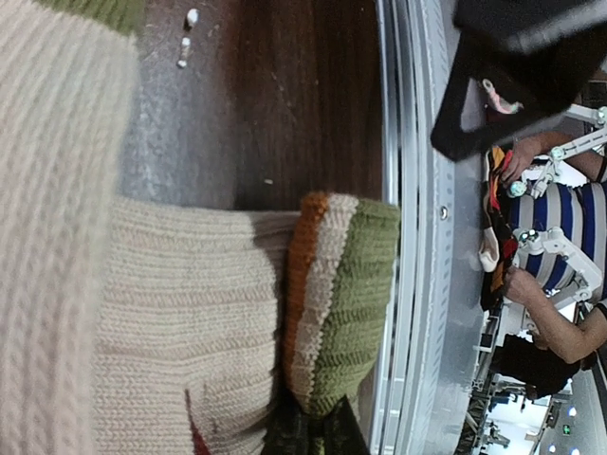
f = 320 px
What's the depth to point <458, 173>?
25.9 cm.

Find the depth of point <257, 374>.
7.4 cm.

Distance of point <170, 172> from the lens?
6.3 cm.

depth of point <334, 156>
11.1 cm.

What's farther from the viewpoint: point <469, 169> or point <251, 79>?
Point <469, 169>.

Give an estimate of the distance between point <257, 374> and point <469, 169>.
31.5 cm.

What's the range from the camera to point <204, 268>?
6.6 cm.

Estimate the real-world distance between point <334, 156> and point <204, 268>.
6.5 cm.

